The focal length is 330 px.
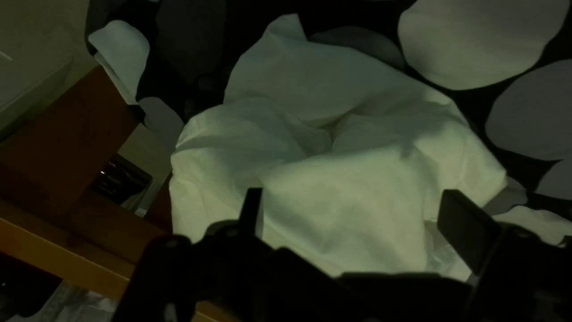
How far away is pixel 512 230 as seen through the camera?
0.388 feet

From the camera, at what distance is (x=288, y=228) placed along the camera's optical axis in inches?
8.91

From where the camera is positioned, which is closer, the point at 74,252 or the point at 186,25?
the point at 74,252

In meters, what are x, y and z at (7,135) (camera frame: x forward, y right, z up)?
(0.296, -0.252, 0.024)

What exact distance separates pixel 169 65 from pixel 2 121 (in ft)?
0.489

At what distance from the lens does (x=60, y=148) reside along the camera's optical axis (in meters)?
0.312

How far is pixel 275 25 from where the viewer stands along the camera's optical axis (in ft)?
0.826

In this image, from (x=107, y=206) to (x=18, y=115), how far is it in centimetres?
11.1

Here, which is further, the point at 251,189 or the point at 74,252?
the point at 74,252

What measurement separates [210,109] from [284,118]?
0.061m

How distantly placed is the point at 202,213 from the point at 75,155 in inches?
5.30

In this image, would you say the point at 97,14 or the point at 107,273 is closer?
the point at 107,273

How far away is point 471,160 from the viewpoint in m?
0.247

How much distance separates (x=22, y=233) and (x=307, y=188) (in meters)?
0.228

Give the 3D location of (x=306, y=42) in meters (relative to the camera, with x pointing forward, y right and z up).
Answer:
(0.250, 0.014, 0.092)

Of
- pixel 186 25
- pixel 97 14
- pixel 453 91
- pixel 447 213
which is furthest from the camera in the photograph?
pixel 97 14

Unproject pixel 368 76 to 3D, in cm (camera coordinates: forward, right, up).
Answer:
(25.1, 6.2, 6.6)

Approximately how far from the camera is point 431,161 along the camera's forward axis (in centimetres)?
24.1

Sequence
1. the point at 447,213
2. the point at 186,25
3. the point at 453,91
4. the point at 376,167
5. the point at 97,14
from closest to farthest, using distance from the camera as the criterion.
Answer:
the point at 447,213, the point at 376,167, the point at 453,91, the point at 186,25, the point at 97,14

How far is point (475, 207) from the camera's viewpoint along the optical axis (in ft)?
0.448

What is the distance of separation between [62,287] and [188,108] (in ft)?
5.125

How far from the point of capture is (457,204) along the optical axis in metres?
0.144

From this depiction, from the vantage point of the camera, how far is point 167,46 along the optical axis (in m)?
0.340
